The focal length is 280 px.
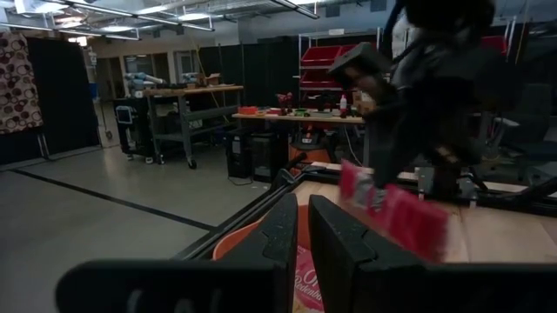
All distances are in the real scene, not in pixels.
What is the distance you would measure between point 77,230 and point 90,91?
2.54 metres

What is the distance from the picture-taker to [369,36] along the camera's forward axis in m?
3.48

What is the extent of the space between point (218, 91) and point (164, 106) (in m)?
0.69

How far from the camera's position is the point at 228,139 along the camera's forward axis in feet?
10.01

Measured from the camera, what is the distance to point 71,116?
3.70 m

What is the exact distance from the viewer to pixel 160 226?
6.834 feet

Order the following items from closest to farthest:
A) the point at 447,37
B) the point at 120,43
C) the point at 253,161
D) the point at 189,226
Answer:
the point at 447,37 → the point at 189,226 → the point at 253,161 → the point at 120,43

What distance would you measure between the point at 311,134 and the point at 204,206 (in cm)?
125.5

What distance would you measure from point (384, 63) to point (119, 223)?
237.3cm

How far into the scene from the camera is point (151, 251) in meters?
1.79

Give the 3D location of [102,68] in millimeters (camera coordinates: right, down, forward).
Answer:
(-3112, -1589, 4875)

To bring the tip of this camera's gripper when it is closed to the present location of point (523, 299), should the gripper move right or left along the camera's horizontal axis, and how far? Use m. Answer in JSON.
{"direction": "right", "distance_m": 0.022}

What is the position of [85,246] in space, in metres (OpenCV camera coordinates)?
(-1.291, 0.580, 1.849)

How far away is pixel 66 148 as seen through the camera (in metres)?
3.72

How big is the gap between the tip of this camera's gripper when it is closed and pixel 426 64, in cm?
23.0

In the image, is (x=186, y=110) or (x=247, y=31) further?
(x=247, y=31)

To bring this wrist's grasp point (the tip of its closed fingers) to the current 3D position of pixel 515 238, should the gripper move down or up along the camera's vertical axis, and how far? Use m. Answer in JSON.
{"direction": "down", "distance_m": 0.126}

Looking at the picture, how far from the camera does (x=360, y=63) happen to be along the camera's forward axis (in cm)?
25.2

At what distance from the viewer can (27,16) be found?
426.9 centimetres

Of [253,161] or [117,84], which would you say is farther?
[117,84]

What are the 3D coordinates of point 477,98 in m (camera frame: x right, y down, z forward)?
(0.169, -0.052, 0.240)

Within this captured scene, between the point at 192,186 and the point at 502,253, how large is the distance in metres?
2.67

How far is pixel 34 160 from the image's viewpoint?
3526mm

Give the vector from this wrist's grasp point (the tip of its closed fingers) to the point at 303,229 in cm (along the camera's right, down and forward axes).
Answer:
(2.3, 8.3, 29.5)

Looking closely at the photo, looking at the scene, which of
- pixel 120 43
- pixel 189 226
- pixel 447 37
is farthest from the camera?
pixel 120 43

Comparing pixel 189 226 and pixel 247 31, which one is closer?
pixel 189 226

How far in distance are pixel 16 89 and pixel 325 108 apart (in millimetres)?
3563
